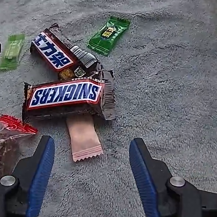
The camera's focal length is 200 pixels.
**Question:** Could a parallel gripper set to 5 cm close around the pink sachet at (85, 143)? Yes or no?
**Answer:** Yes

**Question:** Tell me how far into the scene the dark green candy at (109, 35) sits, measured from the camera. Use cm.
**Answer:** The camera is 19.4 cm from the dark green candy at (109, 35).

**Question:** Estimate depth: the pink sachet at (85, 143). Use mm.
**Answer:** Looks like 148 mm.

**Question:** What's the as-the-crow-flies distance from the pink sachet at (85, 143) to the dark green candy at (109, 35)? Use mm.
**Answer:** Somewhere around 106 mm.

